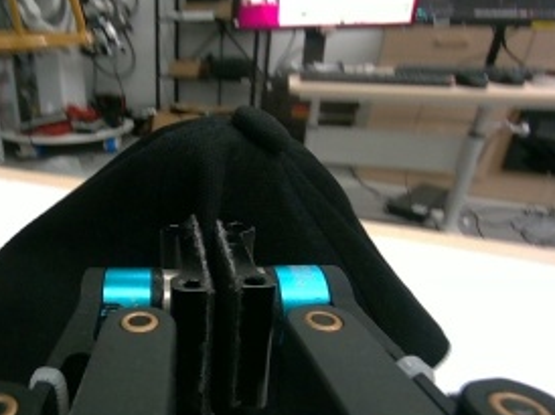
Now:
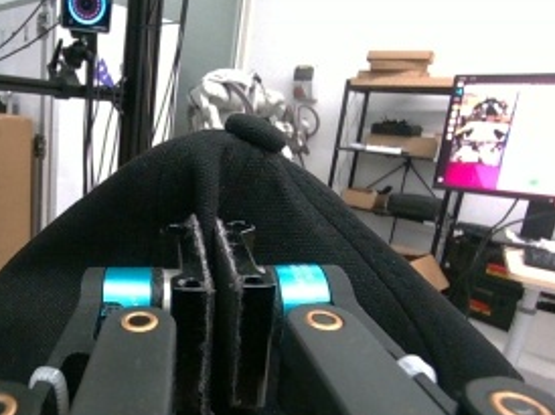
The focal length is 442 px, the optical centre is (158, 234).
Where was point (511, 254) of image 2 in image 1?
[293, 78]
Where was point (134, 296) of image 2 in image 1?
moved
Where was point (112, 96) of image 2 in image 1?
out of view
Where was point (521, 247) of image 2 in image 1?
[301, 72]
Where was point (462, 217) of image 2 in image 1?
[271, 72]
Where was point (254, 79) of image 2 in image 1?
out of view
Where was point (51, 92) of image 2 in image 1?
out of view
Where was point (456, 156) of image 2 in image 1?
out of view
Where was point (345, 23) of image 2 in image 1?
out of view
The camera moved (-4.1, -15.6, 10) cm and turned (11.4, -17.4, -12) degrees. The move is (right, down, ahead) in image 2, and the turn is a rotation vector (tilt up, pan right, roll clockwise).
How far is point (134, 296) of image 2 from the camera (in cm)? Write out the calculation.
Match in image 1: it moved, so can't triangulate
Estimated depth: about 8.5 cm
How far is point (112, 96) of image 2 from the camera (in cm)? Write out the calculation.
Match in image 1: out of view, so can't triangulate
Estimated depth: about 136.9 cm
